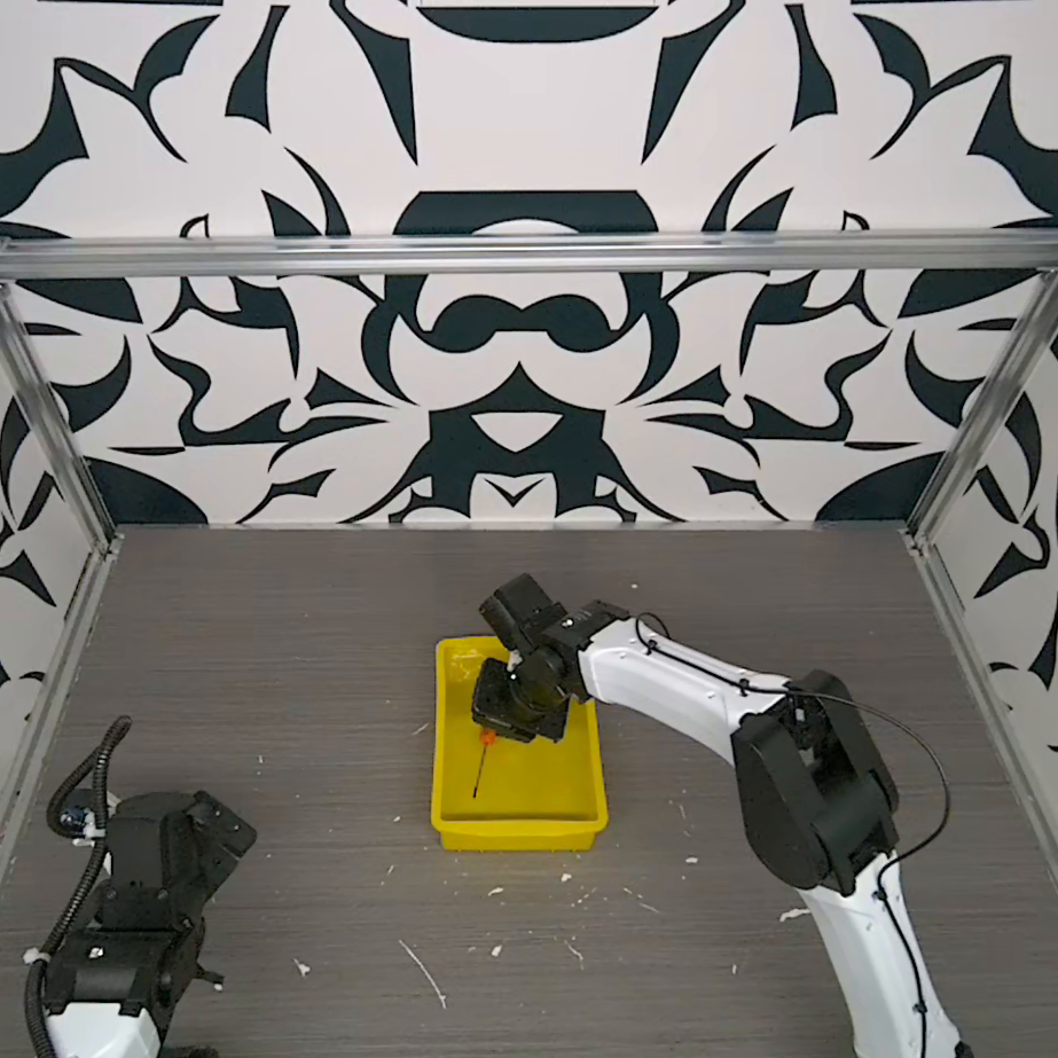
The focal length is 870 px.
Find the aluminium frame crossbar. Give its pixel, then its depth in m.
(1037, 253), 0.965 m
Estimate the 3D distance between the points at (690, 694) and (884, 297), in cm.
66.0
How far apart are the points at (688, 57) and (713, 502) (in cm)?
57.8
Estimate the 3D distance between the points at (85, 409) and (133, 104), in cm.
40.0
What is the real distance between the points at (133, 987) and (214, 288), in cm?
77.0
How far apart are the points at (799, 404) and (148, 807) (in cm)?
93.1
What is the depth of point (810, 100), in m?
0.849
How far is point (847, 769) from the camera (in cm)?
61.0
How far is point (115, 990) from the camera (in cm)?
55.6
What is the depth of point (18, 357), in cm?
103.0
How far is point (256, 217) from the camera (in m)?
0.938
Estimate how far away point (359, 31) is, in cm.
80.3
